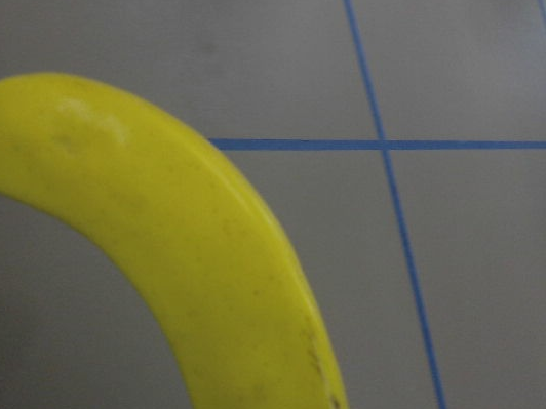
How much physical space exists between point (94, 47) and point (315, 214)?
0.742 feet

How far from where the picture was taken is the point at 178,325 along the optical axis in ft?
0.395

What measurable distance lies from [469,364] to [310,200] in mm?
237

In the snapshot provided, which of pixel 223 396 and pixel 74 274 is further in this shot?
pixel 74 274

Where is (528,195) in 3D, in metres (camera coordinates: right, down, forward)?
(0.311, -0.011, 0.596)

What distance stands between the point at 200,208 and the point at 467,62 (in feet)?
1.862

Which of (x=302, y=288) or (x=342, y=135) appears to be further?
(x=342, y=135)

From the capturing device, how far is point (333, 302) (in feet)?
1.364

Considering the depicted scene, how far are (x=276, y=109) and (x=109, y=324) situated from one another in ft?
0.760

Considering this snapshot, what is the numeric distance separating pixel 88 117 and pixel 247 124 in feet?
0.971

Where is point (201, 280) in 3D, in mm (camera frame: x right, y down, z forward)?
(-17, 18, 114)

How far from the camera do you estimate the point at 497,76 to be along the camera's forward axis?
0.618 meters

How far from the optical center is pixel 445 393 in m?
0.459

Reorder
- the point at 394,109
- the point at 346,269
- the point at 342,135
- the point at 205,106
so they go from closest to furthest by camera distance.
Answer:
the point at 205,106 < the point at 346,269 < the point at 342,135 < the point at 394,109

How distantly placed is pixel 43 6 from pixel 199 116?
0.138 m

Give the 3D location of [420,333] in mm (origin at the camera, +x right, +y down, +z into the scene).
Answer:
(140, 123, 459)

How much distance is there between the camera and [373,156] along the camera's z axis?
1.569 feet

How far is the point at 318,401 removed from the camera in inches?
4.69

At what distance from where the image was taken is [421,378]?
0.447m

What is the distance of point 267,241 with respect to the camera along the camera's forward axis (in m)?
0.119

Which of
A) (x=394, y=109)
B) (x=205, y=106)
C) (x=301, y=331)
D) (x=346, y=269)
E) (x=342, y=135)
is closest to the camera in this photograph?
(x=301, y=331)

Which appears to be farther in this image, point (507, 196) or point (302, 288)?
point (507, 196)

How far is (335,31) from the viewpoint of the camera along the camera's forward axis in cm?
48.9
